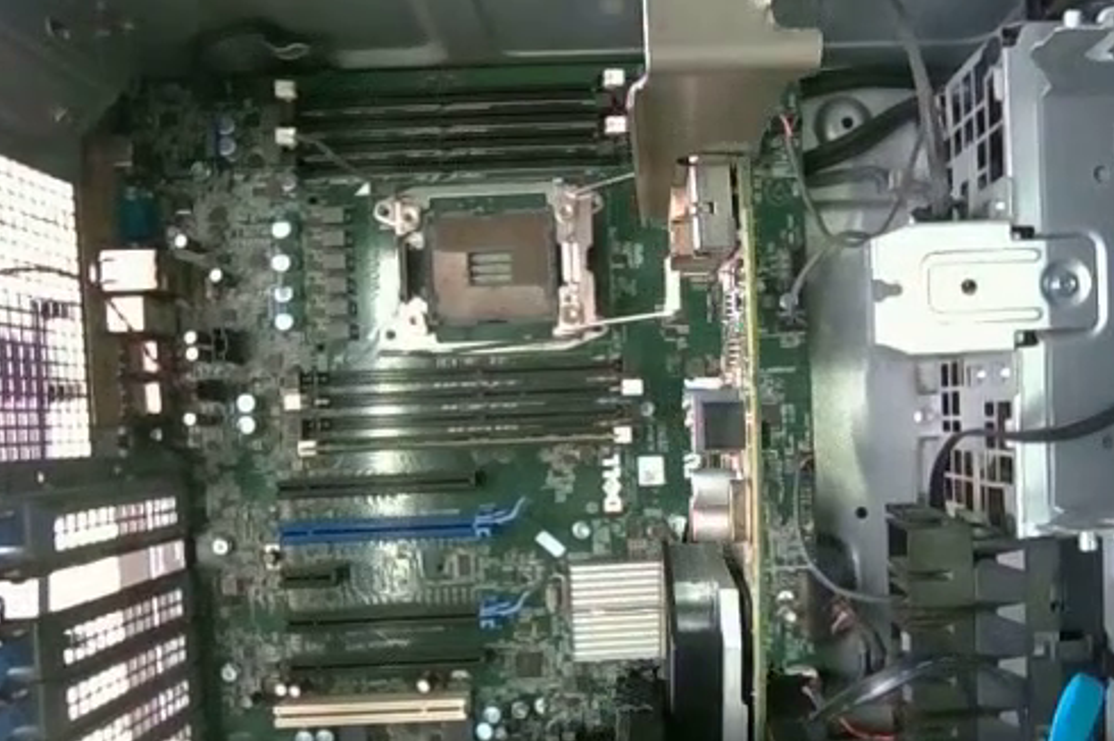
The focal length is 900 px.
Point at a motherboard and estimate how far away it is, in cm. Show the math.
Position in the image: (467, 380)
Endpoints: (168, 431), (808, 407)
Size in pixels = sqrt((808 - 168)^2 + (431 - 407)^2) = 640 px
True size: about 29.2 cm
Depth = focal length * true size / size in pixels = 900 * 29.2 / 640 = 41.1 cm
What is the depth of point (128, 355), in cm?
38.8
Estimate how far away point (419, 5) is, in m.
0.350
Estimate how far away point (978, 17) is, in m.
0.378
